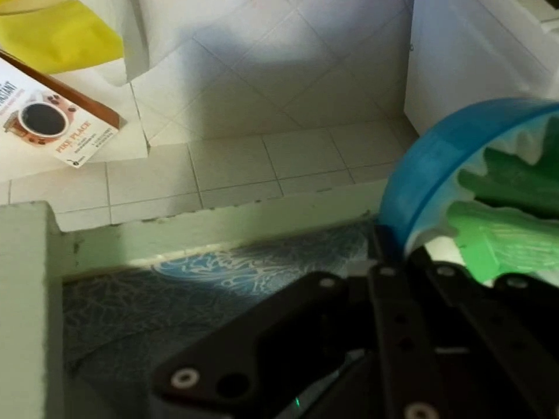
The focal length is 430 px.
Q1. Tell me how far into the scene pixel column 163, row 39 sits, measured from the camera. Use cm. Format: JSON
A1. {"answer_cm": 48.8}

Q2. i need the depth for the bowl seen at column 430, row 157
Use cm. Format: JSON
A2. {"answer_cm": 14.3}

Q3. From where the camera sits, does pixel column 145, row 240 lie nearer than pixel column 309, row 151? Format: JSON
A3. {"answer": true}

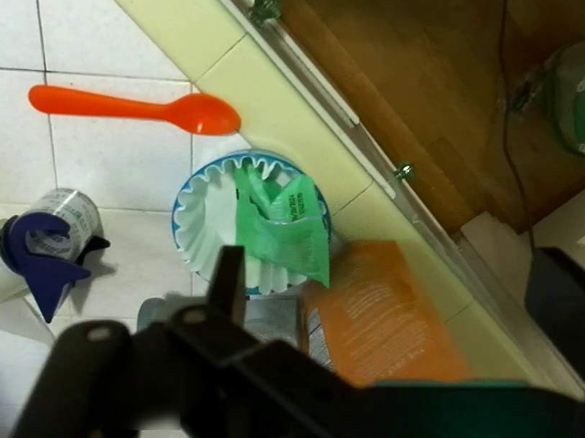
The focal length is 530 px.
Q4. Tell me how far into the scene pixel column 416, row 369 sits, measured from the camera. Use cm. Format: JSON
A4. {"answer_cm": 33.4}

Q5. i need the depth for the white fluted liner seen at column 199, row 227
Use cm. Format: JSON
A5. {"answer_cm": 41.9}

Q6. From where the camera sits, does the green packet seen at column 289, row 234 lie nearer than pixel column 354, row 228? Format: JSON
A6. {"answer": true}

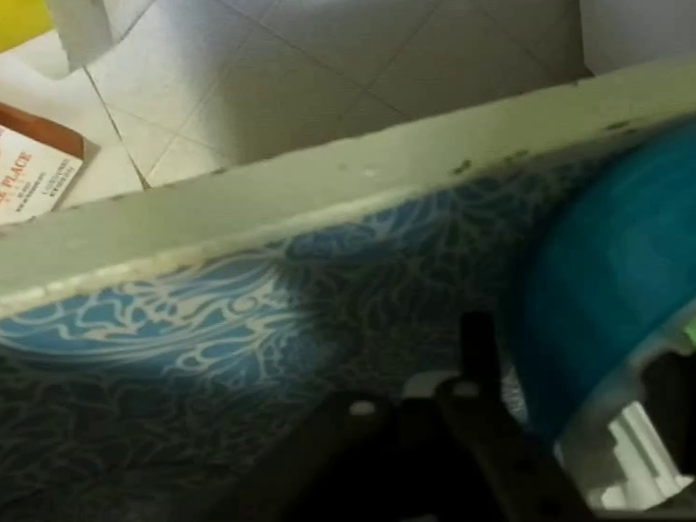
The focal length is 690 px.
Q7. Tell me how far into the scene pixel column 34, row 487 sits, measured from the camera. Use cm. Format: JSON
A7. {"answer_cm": 18.0}

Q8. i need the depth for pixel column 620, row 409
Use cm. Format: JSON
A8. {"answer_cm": 14.3}

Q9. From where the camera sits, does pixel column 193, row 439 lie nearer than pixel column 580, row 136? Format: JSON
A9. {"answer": false}

